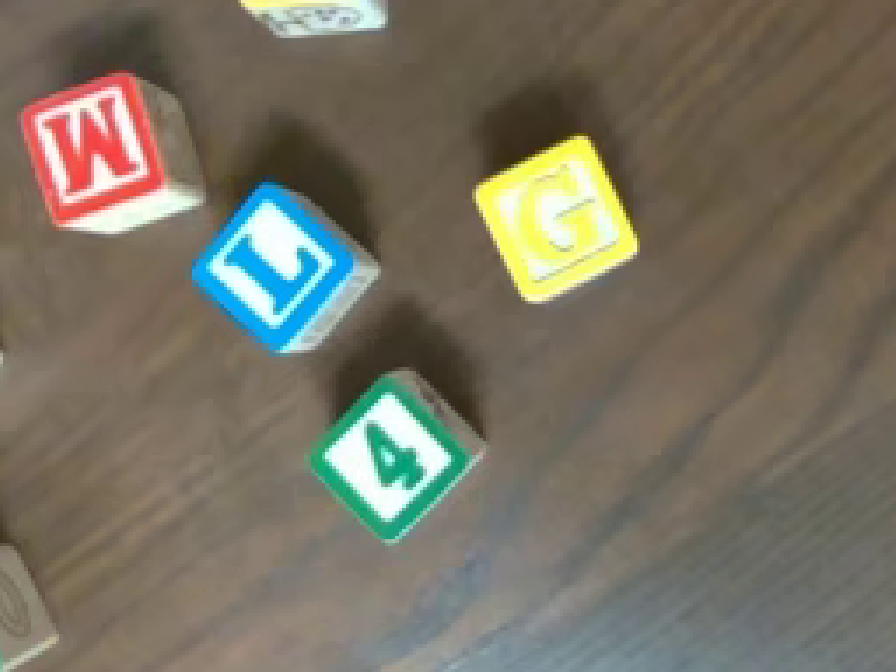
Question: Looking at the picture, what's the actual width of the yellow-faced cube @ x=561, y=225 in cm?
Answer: about 3.0 cm

